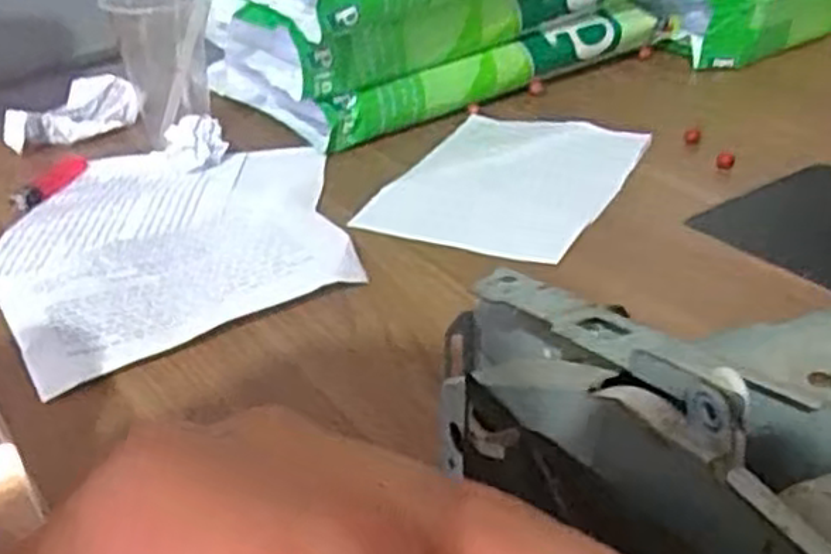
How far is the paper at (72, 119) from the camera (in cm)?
79.4
